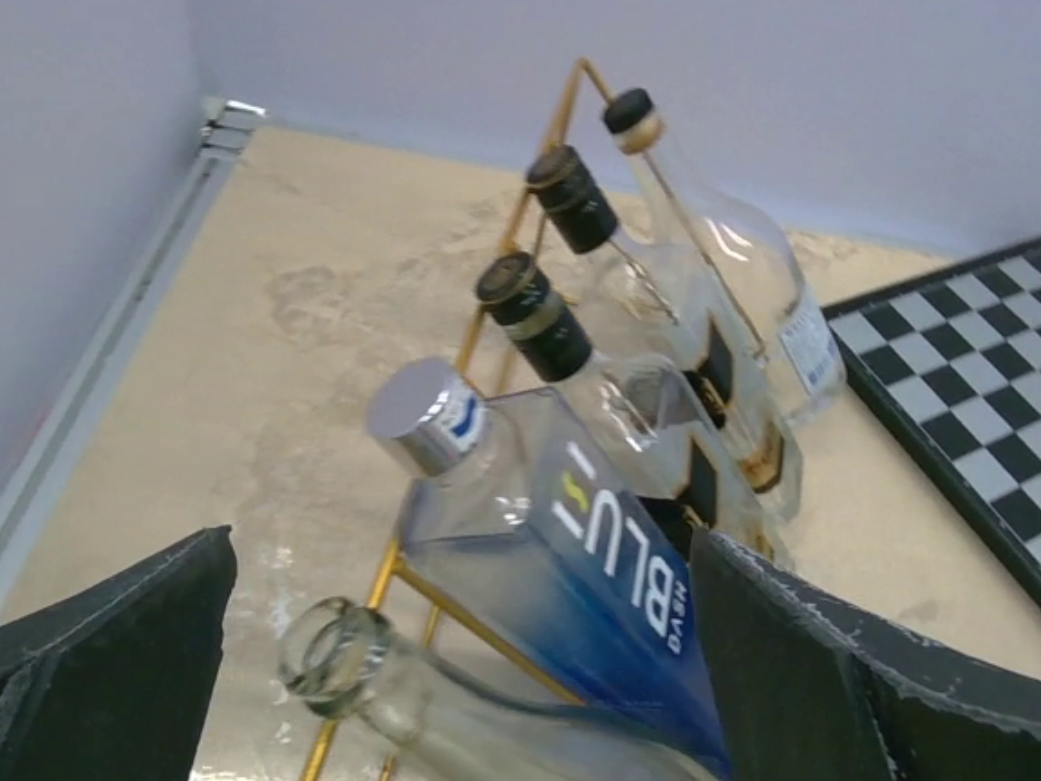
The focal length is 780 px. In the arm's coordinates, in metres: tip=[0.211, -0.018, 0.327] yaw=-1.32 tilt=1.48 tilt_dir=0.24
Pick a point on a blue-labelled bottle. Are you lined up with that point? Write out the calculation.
Blue-labelled bottle: pixel (532, 536)
Spot straight below the gripper: (434, 697)
Gap right in the picture: about 0.028 m
Gap up in the picture: about 0.046 m
Picture right, in the arm's axes = (cos(yaw), sin(yaw)) = (cos(-1.32), sin(-1.32)) = (0.248, -0.969)
Picture up, in the arm's axes = (-sin(yaw), cos(yaw)) = (0.969, 0.248)
Move = gap right * picture right + gap up * picture up = 0.028 * (0.248, -0.969) + 0.046 * (0.969, 0.248) = (0.052, -0.016) m
Target = tip + move = (0.211, -0.018) + (0.052, -0.016) = (0.263, -0.034) m
Distance to move = sqrt(0.052^2 + (-0.016)^2) = 0.054 m
Lined up (within 0.02 m)? 0.054 >= 0.02, so no
